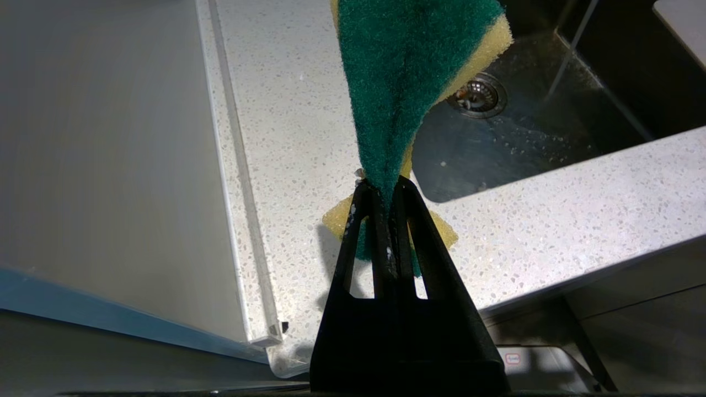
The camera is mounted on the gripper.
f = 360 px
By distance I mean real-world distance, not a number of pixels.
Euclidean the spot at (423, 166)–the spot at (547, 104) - 10.4 inches.
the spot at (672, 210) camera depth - 12.1 inches.
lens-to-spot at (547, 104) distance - 24.2 inches.
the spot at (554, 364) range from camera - 31.1 inches.
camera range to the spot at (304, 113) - 15.2 inches.
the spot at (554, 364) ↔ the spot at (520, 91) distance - 23.5 inches.
